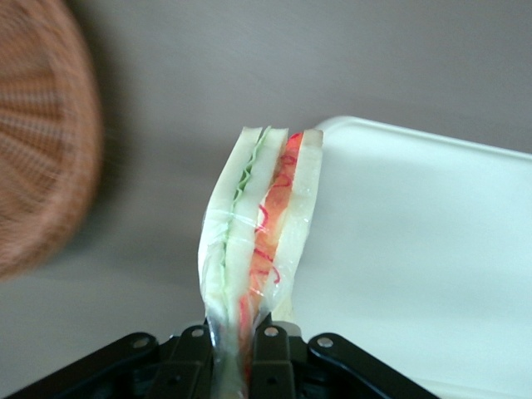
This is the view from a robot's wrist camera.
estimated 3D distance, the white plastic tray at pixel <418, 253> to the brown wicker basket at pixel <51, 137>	33 centimetres.
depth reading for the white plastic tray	30 centimetres.
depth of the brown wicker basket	26 centimetres.
